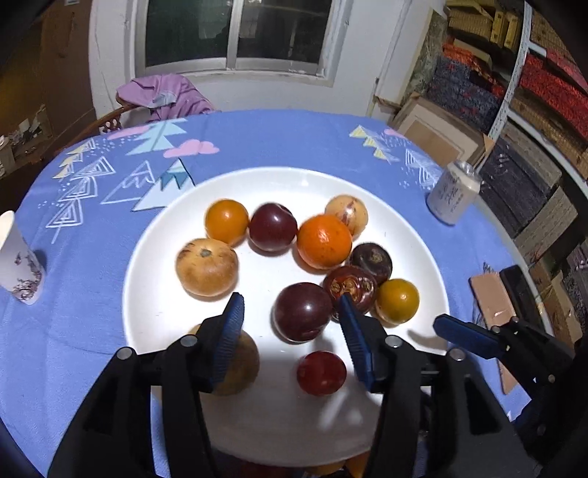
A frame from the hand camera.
gripper opening for the fruit at [323, 241]: 44 millimeters
the white plate at [165, 301] distance from the purple garment at [165, 96]: 913 millimeters
foreground pick, the tan fruit at [239, 363] vs the white plate at [165, 301]: The tan fruit
closer one (the white can at [454, 193], the dark red fruit at [301, 311]): The dark red fruit
the dark red fruit at [301, 311] distance from the white can at [454, 193]: 279 millimeters
